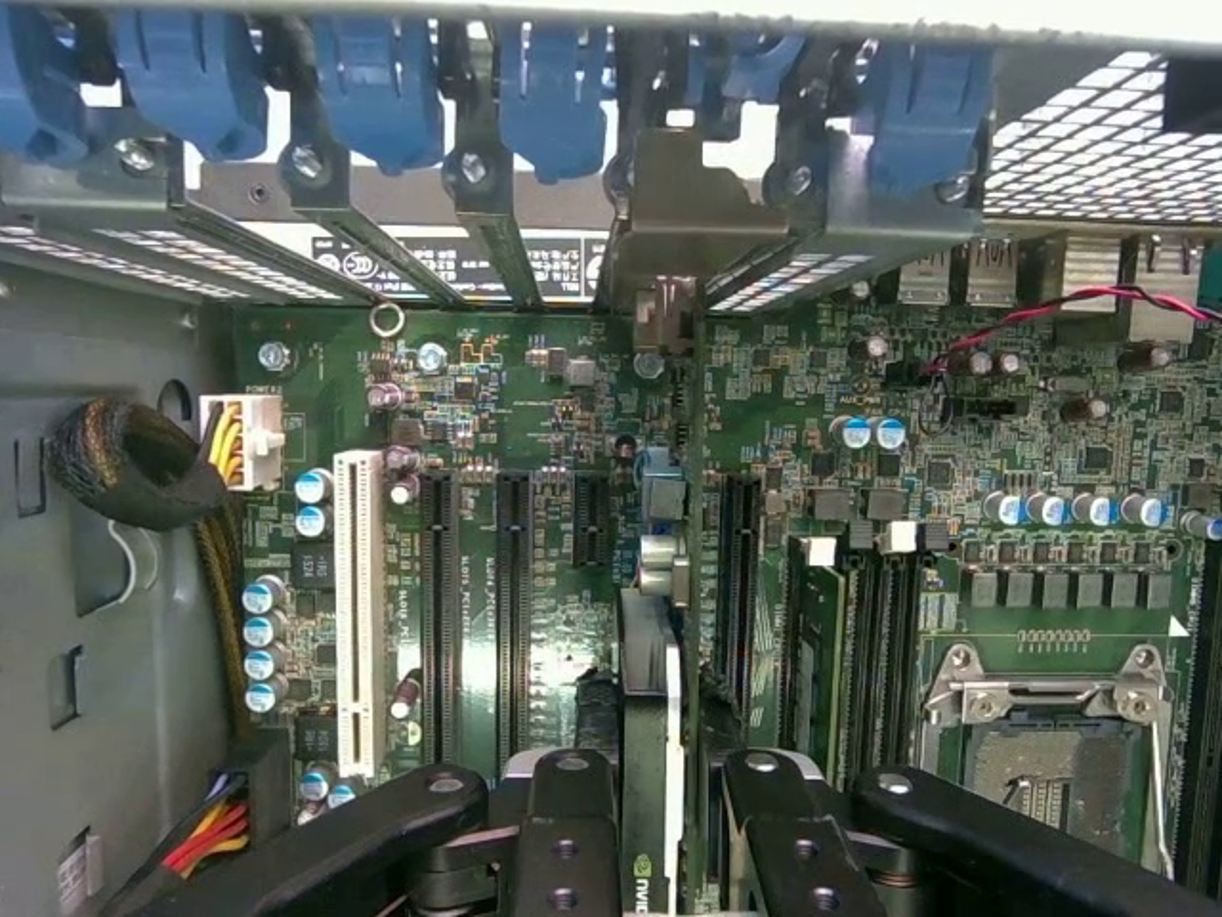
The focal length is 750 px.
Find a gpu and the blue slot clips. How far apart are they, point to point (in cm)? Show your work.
Gpu: at (650, 707), depth ≈ 13.2 cm
Blue slot clips: at (384, 86), depth ≈ 7.8 cm
Gap across the image ≈ 8.7 cm
Depth gap = 13.2 − 7.8 = 5.4 cm
Total distance = √(gap across the image² + depth gap²) = √(8.7² + 5.4²) = 10.2 cm
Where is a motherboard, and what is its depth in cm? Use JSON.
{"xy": [915, 478], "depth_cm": 21.1}
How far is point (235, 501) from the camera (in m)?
0.200
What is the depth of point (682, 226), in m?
0.100
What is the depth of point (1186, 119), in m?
0.079
